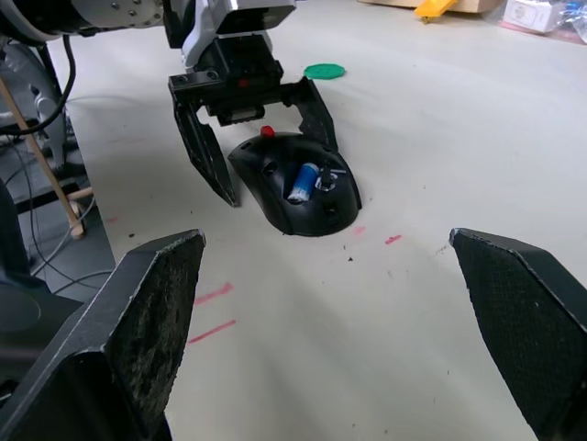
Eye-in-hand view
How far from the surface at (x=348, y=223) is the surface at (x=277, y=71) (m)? 0.116 meters
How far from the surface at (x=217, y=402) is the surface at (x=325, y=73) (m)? 0.370 meters
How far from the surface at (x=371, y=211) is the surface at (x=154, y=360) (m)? 0.169 meters
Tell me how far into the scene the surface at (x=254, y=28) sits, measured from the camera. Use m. 0.226 meters
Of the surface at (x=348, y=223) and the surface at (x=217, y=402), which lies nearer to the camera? the surface at (x=217, y=402)
